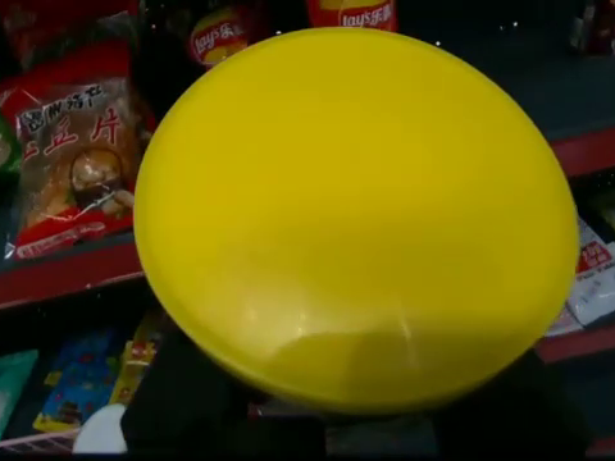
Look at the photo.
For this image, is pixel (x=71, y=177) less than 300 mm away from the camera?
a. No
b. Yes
a
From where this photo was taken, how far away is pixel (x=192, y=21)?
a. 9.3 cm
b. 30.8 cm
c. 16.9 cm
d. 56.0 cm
d
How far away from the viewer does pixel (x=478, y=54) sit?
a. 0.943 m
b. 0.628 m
b
